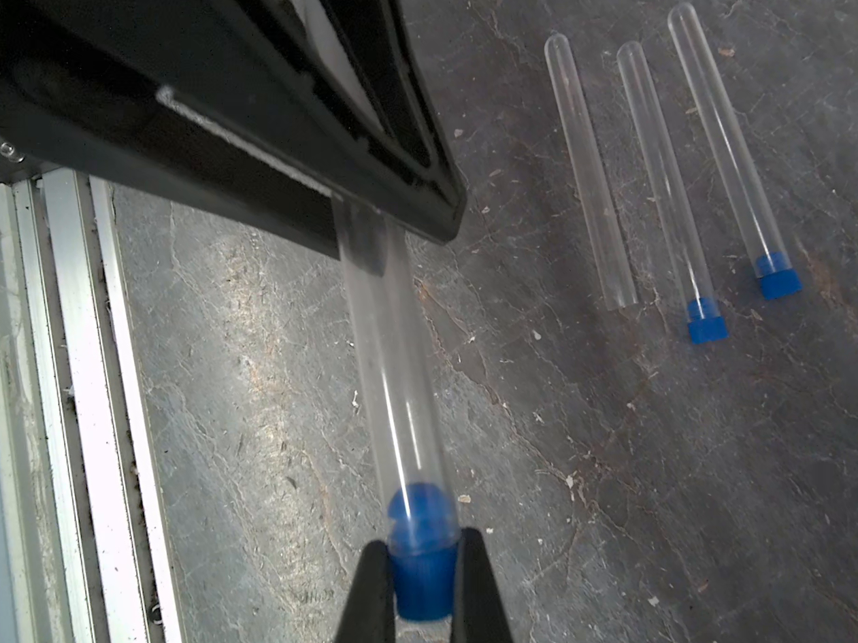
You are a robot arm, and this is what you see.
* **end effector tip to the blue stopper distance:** 0.6 inches
